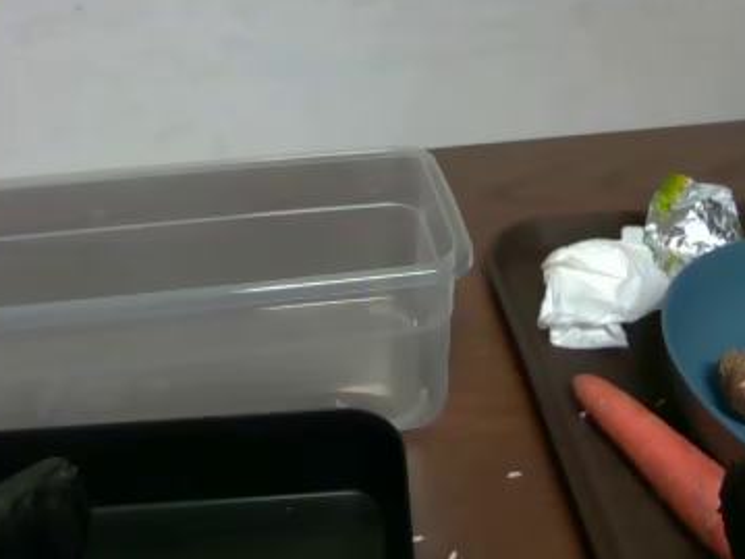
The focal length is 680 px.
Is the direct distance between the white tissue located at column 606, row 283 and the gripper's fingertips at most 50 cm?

Yep

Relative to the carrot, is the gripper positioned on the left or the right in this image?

left

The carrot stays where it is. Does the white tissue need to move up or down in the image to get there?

down

